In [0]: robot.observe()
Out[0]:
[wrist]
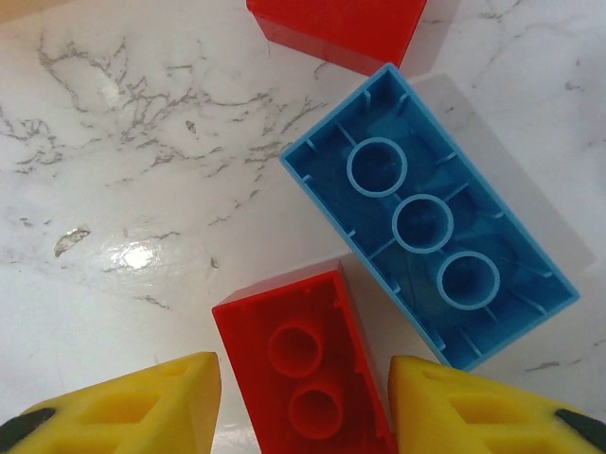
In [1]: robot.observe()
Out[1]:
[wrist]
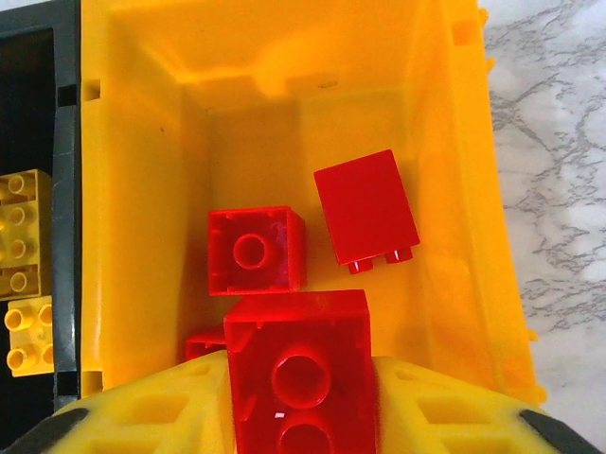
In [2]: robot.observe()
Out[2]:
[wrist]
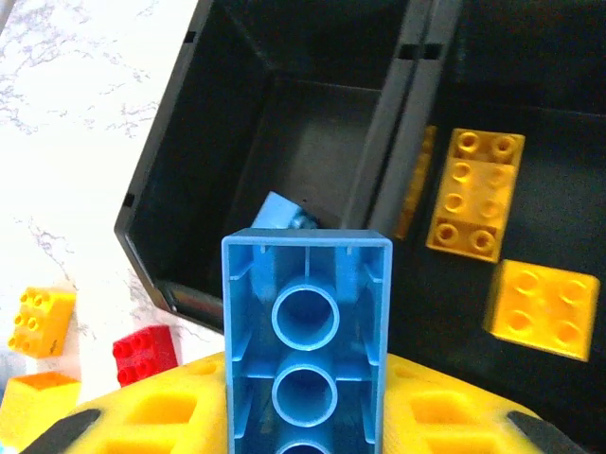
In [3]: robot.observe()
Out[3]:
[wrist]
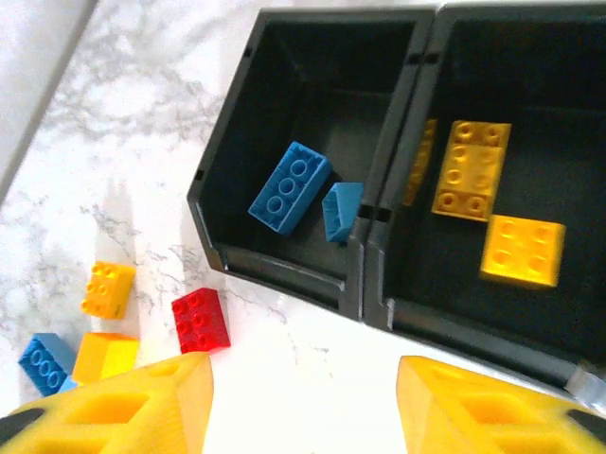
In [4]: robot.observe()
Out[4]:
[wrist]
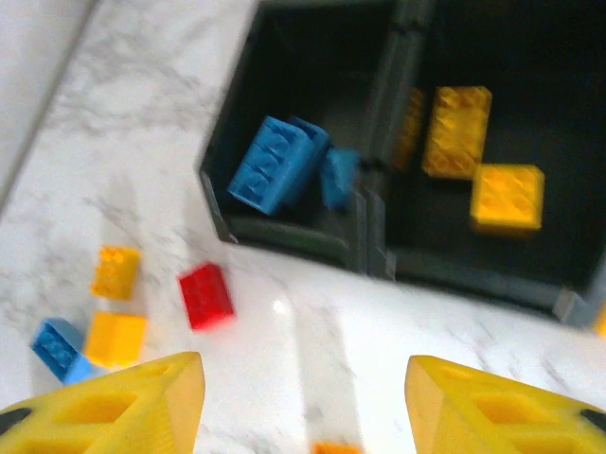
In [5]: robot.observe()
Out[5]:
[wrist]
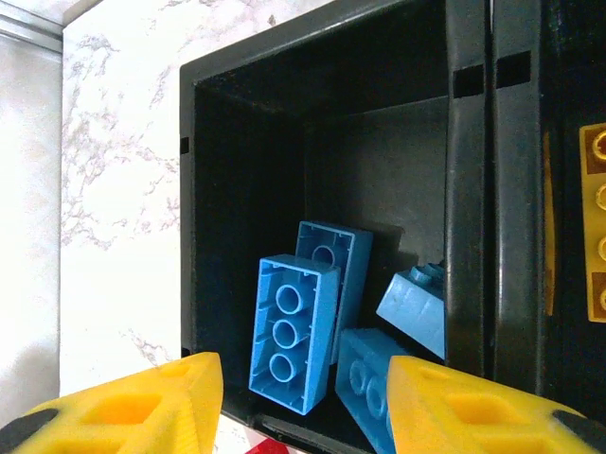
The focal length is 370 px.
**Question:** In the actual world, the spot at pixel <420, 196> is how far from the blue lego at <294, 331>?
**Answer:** Around 85 mm.

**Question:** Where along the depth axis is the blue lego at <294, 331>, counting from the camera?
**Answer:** Around 166 mm.

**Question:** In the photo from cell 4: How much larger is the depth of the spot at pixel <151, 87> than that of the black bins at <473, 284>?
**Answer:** Around 214 mm.

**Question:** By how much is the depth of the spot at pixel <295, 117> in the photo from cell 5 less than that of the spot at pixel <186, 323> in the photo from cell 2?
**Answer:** 56 mm.

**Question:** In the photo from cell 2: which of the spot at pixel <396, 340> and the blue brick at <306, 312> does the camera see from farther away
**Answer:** The spot at pixel <396, 340>.

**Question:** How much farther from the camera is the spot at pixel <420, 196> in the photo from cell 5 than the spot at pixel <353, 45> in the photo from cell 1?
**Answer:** 32 mm.

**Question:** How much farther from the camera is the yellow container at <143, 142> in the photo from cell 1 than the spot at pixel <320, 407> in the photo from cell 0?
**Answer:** 44 mm.

